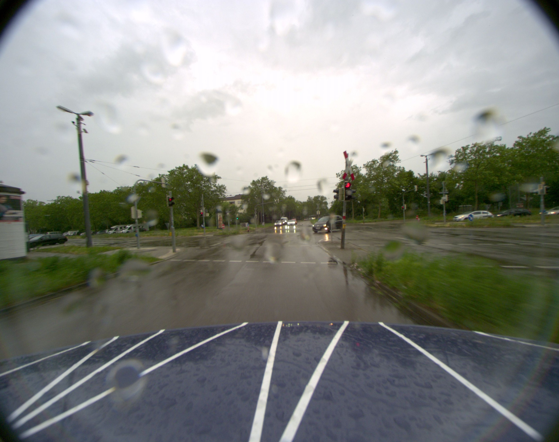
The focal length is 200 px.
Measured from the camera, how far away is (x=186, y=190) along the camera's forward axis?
47826mm

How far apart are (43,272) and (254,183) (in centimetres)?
5291

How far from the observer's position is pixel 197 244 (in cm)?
1573

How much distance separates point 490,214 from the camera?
84.0 ft

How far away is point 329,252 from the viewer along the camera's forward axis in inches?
366

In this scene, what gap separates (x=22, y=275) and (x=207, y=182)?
156ft

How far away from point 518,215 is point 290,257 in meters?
30.8

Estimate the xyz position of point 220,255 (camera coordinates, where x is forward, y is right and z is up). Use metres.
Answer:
(9.88, -3.05, -1.62)

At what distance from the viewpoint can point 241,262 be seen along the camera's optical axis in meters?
7.94

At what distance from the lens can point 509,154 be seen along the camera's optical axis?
31118 millimetres

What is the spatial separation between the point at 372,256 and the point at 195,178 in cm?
4759

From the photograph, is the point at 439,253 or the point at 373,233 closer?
the point at 439,253

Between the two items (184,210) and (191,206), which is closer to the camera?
(191,206)

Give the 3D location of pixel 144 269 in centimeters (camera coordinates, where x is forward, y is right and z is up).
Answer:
(719, -498, -169)

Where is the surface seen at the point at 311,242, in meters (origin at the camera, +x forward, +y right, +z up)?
(12.74, 1.98, -1.25)

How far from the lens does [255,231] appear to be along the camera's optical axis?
29.9 meters

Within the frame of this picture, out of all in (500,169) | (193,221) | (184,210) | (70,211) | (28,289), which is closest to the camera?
(28,289)

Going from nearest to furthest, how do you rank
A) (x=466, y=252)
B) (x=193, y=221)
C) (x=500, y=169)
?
(x=466, y=252) → (x=500, y=169) → (x=193, y=221)

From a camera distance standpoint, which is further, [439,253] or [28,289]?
[439,253]

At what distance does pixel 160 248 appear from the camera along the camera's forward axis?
15017 mm

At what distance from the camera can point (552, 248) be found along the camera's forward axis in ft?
24.6

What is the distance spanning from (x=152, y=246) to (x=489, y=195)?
58242mm

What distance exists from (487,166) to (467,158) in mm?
3318
